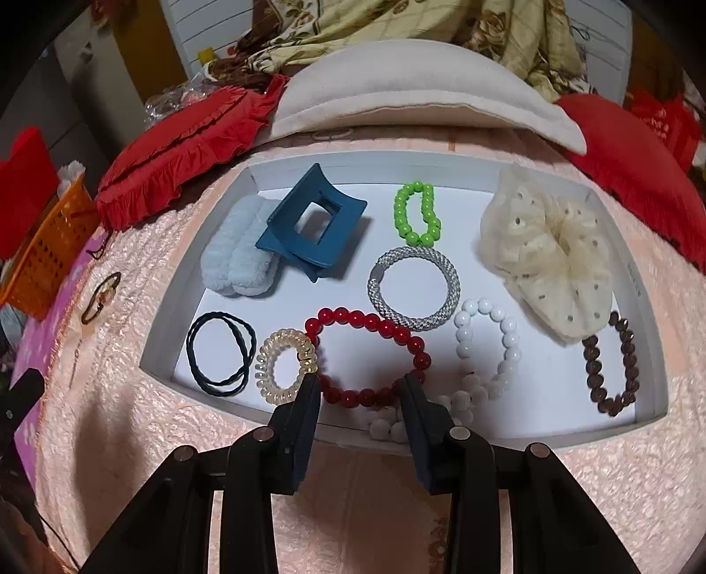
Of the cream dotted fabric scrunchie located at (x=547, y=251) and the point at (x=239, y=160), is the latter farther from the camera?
Yes.
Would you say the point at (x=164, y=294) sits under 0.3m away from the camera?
Yes.
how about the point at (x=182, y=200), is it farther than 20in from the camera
No.
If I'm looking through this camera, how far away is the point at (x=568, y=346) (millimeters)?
~133mm.
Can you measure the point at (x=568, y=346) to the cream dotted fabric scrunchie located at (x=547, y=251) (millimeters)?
~62mm.
